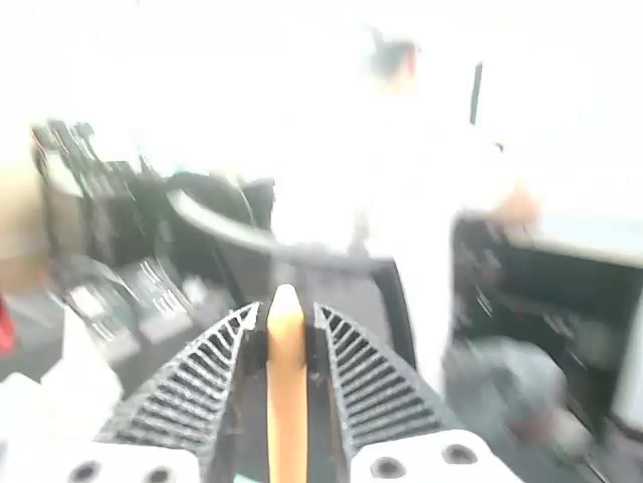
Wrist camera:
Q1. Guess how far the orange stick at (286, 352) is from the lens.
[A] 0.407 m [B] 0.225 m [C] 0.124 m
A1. [C] 0.124 m

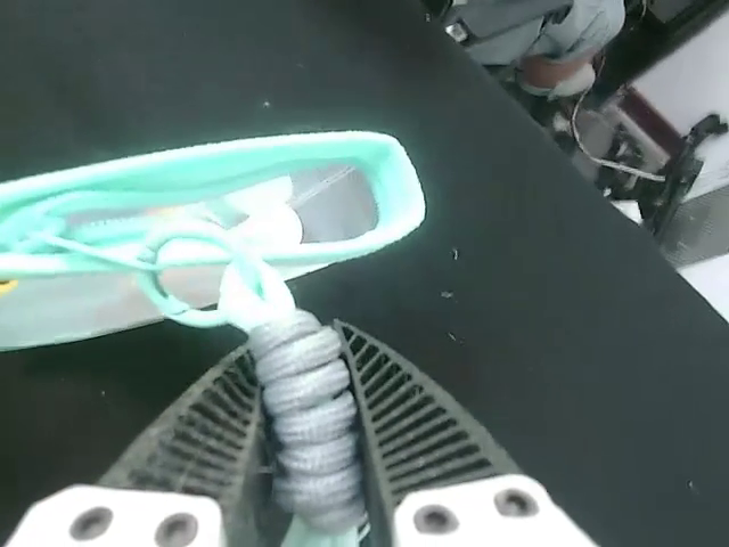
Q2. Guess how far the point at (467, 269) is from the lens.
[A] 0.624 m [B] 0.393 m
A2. [B] 0.393 m

